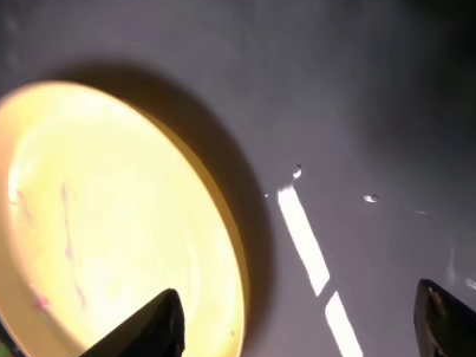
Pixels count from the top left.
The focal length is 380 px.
(1) Is the yellow plate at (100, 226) positioned to the left or right of the gripper in this frame?
Solution: left
(2) Along the gripper's pointing direction, would the yellow plate lie beyond a 5.3 cm advance? Write 1 for yes and 0 for no.
Solution: 1
